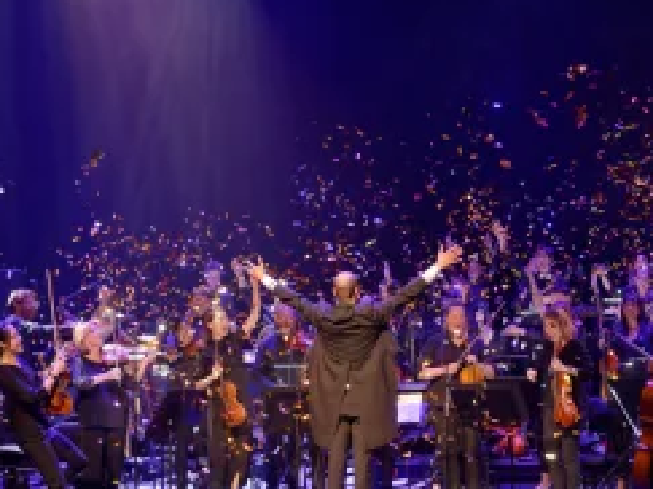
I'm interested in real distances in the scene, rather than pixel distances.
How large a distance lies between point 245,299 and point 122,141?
4728 millimetres

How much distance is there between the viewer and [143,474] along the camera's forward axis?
18.5 metres

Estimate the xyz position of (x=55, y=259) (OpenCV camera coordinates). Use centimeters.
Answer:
(-348, 19, 2066)

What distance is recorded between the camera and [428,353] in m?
14.0

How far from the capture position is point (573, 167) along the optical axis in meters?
19.0

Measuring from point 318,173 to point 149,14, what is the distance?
332cm

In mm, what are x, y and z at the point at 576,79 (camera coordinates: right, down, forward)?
(3057, -2022, 19203)

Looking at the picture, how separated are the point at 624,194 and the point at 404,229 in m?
2.63

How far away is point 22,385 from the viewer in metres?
11.6

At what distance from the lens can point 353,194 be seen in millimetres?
19914

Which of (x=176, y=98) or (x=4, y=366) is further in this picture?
(x=176, y=98)

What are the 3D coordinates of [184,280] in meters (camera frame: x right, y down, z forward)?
(-1.69, 0.43, 19.08)

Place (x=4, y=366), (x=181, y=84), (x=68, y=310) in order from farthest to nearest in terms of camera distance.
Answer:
(x=181, y=84)
(x=68, y=310)
(x=4, y=366)

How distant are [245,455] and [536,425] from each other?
2.79 m

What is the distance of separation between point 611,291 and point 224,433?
4.93m

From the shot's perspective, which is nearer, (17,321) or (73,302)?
(17,321)

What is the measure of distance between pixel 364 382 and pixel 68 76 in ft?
37.0

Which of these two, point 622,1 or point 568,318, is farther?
point 622,1

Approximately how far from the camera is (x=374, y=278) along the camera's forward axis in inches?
751

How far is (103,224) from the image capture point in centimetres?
2099

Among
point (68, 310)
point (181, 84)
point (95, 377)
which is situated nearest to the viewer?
point (95, 377)

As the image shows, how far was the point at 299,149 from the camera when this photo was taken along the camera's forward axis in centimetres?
2091

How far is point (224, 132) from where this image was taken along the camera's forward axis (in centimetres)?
2147
